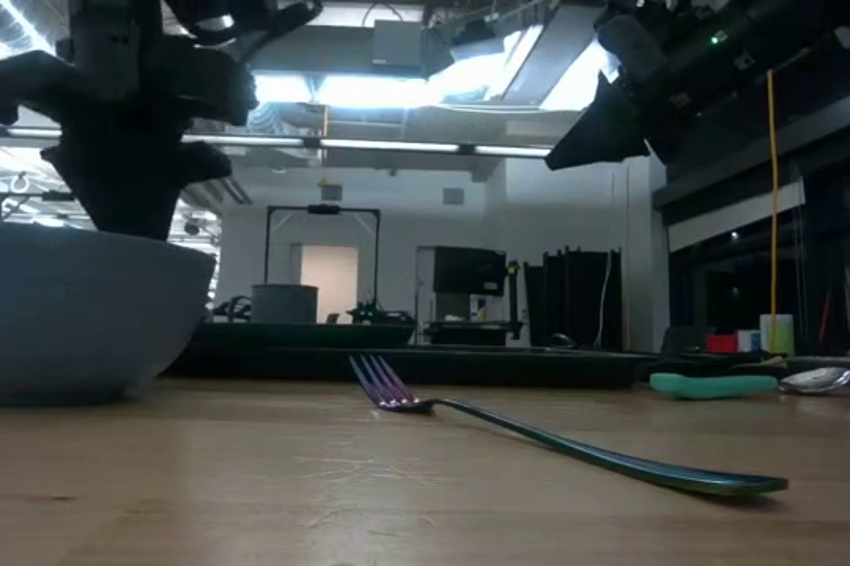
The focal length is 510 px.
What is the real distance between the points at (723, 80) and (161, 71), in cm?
37.5
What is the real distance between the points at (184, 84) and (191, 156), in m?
0.103
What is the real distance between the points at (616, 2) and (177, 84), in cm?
31.5
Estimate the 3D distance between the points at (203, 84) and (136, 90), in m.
0.041
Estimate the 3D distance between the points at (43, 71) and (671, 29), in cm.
39.9
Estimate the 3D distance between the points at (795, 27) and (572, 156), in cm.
15.4
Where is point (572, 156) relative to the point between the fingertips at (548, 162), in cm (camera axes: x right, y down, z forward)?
1.2, 0.0, -2.1
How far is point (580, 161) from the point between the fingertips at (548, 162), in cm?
2.5
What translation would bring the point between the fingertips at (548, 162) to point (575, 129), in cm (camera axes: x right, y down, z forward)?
1.3, -2.1, -2.4
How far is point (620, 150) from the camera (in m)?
0.413
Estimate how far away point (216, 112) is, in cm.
33.0
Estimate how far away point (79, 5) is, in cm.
31.3
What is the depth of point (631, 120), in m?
0.370
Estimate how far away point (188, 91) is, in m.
0.300
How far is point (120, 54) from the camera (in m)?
0.312
